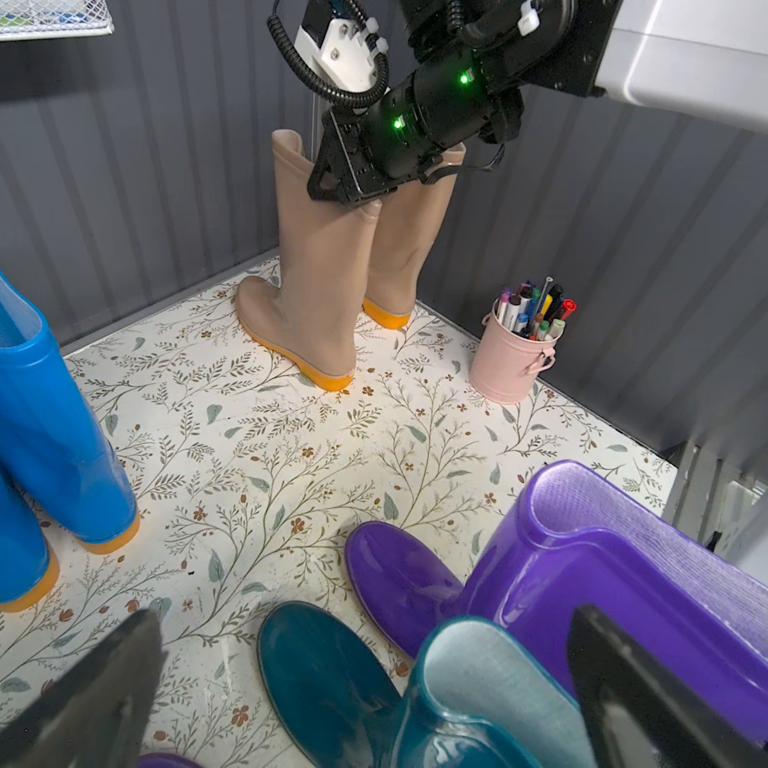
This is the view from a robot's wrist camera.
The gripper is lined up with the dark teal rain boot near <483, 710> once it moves 4 centimetres right and 8 centimetres down.
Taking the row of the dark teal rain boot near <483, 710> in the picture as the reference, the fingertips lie above it.
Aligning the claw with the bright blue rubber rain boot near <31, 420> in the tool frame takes 22 centimetres left and 6 centimetres down.
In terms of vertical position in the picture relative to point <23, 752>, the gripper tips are further up.
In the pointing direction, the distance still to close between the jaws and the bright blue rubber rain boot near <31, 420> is 18 centimetres.
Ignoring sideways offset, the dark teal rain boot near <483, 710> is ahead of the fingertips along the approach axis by 2 centimetres.
